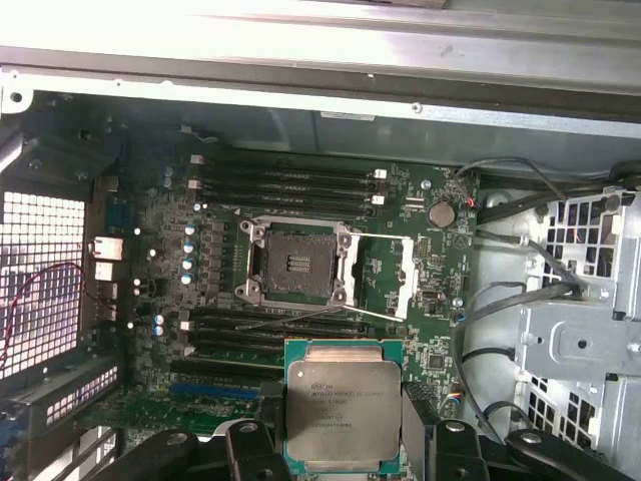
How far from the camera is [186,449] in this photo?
9.6 cm

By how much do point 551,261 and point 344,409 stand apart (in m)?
0.249

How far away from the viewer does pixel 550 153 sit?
0.866 ft

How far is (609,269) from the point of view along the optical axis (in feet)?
0.837

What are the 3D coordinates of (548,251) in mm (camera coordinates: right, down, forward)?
(192, 5, 331)

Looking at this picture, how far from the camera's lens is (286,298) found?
0.336m

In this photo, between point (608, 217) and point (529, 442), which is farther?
point (608, 217)

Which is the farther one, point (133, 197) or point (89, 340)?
point (133, 197)

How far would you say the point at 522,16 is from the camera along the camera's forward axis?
344 millimetres

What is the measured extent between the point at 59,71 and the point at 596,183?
1.147 feet

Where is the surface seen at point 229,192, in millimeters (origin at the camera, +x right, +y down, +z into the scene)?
(-76, -44, 335)

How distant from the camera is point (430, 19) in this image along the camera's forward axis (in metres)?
0.347

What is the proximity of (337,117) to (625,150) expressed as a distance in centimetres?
17.9

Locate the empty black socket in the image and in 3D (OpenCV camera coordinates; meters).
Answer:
(297,263), at (-0.019, 0.015, 0.333)

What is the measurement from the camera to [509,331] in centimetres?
34.3

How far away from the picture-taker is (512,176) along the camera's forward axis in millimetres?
341

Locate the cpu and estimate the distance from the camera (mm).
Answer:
[341, 406], 144 mm

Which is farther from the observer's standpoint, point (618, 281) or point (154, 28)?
point (154, 28)

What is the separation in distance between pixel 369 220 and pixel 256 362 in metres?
0.153
